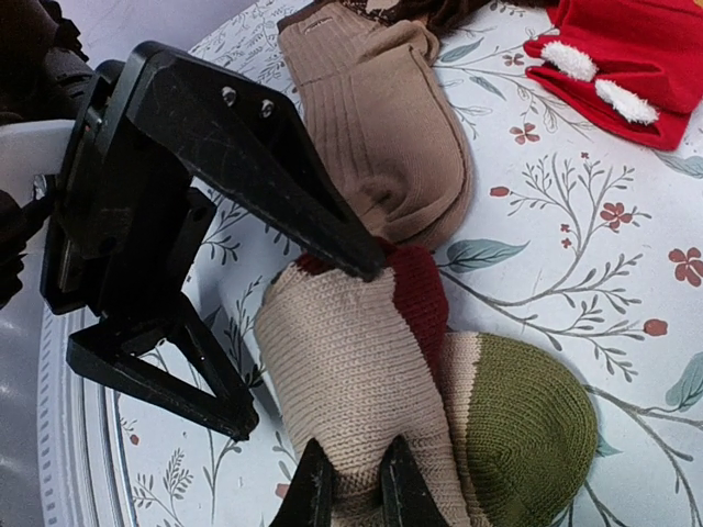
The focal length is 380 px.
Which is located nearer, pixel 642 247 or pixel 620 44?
pixel 642 247

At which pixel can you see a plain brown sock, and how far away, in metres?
[383,121], 0.184 metres

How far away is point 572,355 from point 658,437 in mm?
43

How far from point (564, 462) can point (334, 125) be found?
188mm

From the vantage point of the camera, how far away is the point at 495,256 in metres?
0.14

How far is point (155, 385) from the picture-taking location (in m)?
0.12

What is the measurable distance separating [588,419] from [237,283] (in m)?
0.16

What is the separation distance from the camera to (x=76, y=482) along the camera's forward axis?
0.555 ft

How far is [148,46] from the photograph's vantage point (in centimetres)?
8.0

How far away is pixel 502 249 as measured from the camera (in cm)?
13.6

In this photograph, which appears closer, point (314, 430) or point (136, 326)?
point (314, 430)

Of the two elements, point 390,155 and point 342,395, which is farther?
point 390,155

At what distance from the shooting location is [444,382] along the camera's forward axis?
0.11 metres

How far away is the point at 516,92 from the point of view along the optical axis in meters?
0.17

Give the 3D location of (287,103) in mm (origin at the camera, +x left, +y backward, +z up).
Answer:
(23, -123, 55)

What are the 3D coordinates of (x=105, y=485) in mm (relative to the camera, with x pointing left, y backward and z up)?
(146, -159, -132)

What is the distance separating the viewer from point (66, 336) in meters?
0.24

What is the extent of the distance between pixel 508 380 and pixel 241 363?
0.373 feet
